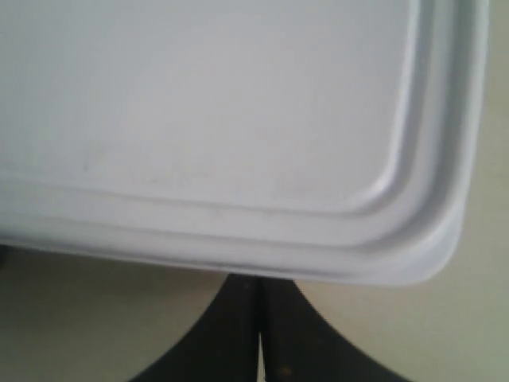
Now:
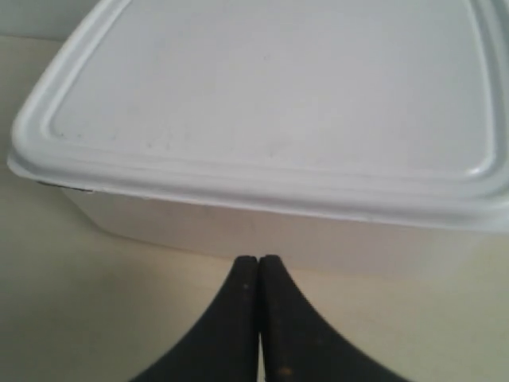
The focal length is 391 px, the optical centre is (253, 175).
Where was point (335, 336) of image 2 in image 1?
on the gripper
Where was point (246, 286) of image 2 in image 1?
on the gripper
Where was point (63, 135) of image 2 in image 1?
out of view
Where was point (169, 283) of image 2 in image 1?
out of view
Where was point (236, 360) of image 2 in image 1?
on the gripper
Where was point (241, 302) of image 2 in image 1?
on the gripper
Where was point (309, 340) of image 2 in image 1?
on the gripper
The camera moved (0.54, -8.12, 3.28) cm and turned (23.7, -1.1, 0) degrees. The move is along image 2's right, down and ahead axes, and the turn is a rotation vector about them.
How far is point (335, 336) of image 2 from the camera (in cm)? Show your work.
In image 1: it moves with the camera, so can't triangulate
Estimated depth: about 7.5 cm
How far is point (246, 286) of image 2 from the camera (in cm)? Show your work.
In image 1: it moves with the camera, so can't triangulate
Estimated depth: about 9.5 cm
